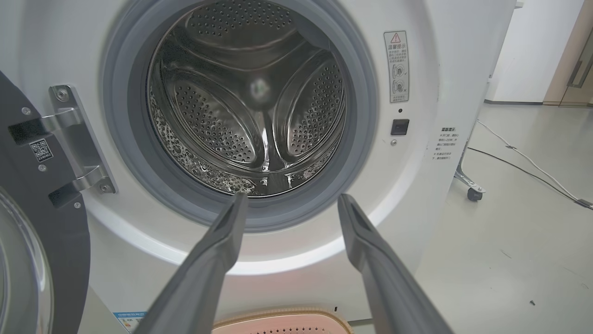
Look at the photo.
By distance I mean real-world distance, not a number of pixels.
> I'd like to know the distance between the spot at pixel (85, 57) and the spot at pixel (352, 56).
~0.279 m
> In terms of distance from the camera, does the spot at pixel (45, 147) exceed the spot at pixel (71, 131)? Return a boolean.
false
> What distance is there between the spot at pixel (104, 98) and the spot at pixel (45, 147)?
~0.076 m
> What's the depth to the spot at pixel (352, 56)?
~0.245 m
> So is the spot at pixel (85, 57) further from the camera than 0.15 m, would you say? Return a boolean.
true
